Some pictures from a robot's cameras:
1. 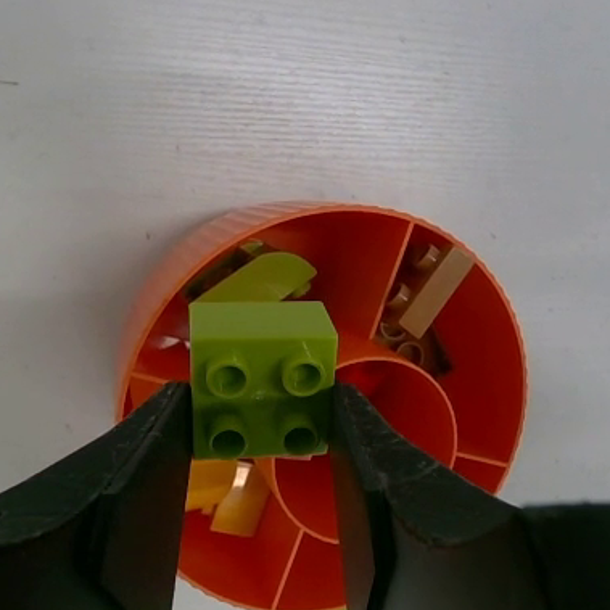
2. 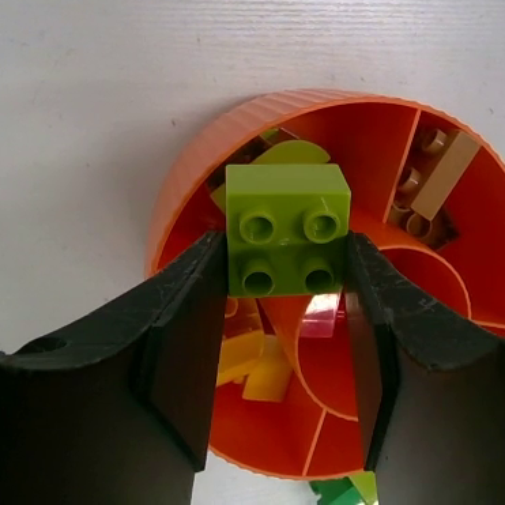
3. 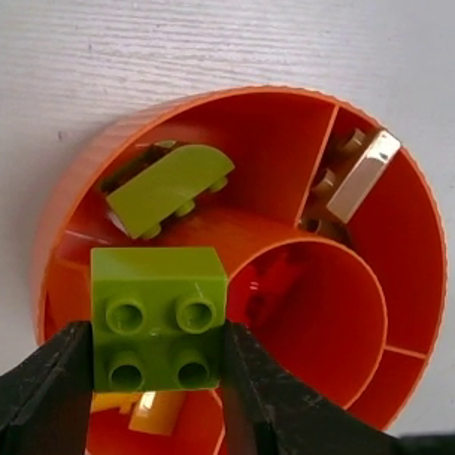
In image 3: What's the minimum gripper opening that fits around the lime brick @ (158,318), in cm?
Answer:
Best guess: 3.1 centimetres.
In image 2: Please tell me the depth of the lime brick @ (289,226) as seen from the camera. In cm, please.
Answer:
13.9 centimetres.
